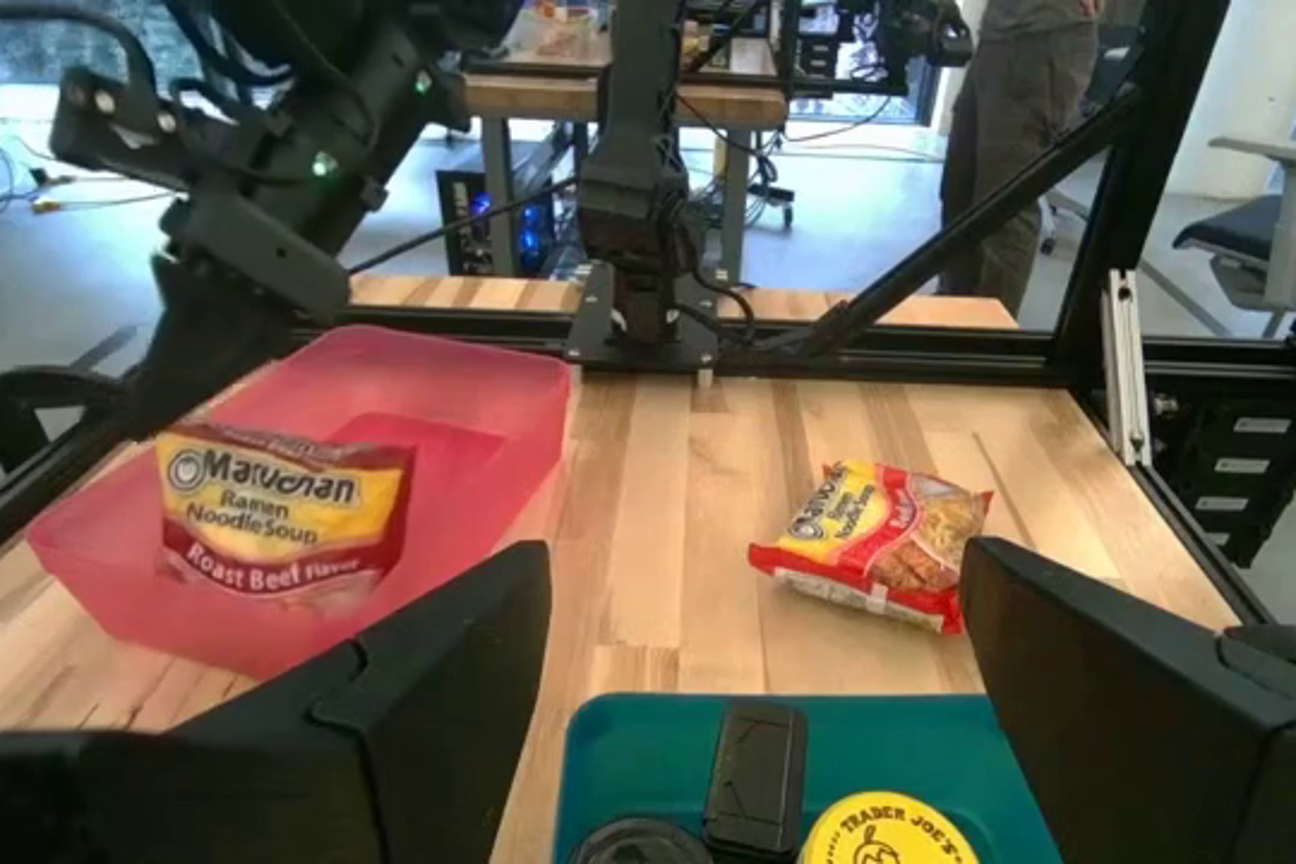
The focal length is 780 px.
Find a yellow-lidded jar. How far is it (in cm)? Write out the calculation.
Pixel: (877, 829)
Opposite edges: (814, 828), (956, 828)
Size in pixels = 956 − 814 = 142 px
Actual size ≈ 4.0 cm
Distance = focal length × actual size / size in pixels = 780 × 4.0 / 142 = 22.0 cm
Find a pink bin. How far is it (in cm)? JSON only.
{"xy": [382, 385], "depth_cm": 56.9}
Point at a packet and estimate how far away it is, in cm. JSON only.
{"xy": [867, 553], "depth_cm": 42.0}
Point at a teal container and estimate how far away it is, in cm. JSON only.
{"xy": [915, 745], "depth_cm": 31.5}
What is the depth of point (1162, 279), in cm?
298.6
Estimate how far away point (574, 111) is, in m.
1.723
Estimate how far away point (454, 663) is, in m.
0.073
